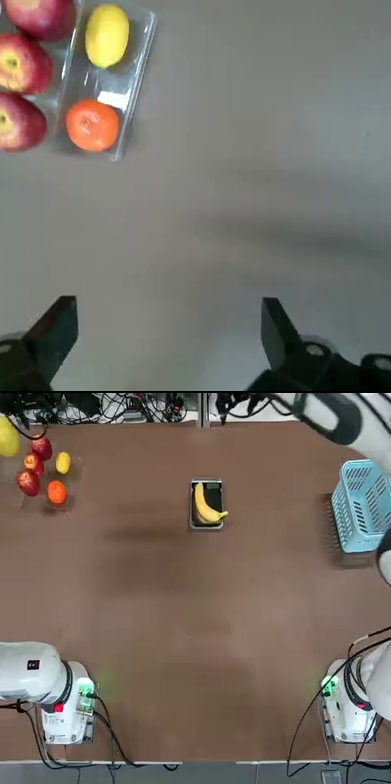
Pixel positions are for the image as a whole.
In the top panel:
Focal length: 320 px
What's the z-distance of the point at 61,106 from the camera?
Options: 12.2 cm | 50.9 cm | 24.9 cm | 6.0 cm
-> 50.9 cm
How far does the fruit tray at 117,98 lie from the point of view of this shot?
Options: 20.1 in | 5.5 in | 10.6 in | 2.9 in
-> 20.1 in
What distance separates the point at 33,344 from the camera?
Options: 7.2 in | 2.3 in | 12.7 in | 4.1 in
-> 4.1 in
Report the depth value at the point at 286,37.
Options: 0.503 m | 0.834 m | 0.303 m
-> 0.503 m
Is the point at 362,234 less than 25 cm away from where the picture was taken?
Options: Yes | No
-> No
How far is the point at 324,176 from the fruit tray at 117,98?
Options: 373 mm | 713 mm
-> 373 mm
